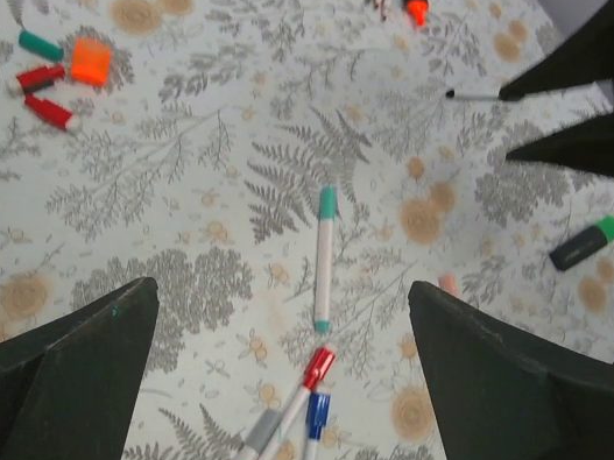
Check whether the distance from the camera to the surface at (90, 280) is below 13 cm.

No

what depth is the surface at (237, 322) at
Give it in cm.

35 cm

Between the surface at (450, 188) and the surface at (275, 457), what's closest to the camera?

The surface at (275, 457)

Please tell me the depth of the surface at (30, 51) as seen from the camera. Give it in cm.

34 cm

Please tell me the depth of the surface at (334, 106) as seen from the camera. Give it in cm.

44 cm

The surface at (495, 221) is less than 100 cm from camera, true?

Yes

